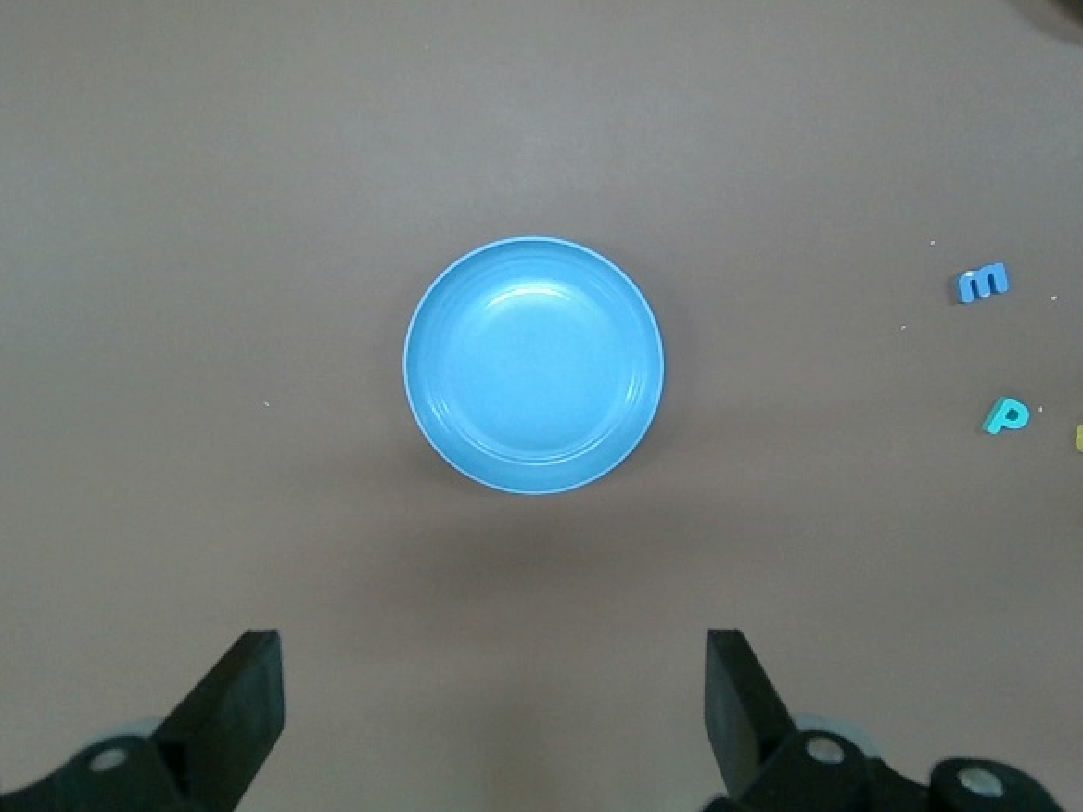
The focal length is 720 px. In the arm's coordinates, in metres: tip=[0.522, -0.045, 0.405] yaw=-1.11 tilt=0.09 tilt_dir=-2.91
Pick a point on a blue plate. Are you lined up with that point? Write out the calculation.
Blue plate: pixel (533, 349)
Spot straight below the gripper: (538, 366)
Gap right in the image: about -0.005 m
Gap up in the image: about 0.013 m
Image right, in the arm's axes = (cos(yaw), sin(yaw)) = (cos(-1.11), sin(-1.11)) = (0.445, -0.896)
Image up, in the arm's axes = (-sin(yaw), cos(yaw)) = (0.896, 0.445)
Move = gap right * image right + gap up * image up = -0.005 * (0.445, -0.896) + 0.013 * (0.896, 0.445) = (0.009, 0.010) m
New position = tip + move = (0.522, -0.045) + (0.009, 0.010) = (0.531, -0.035) m
Length of the move = sqrt(0.009^2 + 0.010^2) = 0.013 m
Lined up (within 0.02 m)? 0.013 < 0.02, so yes
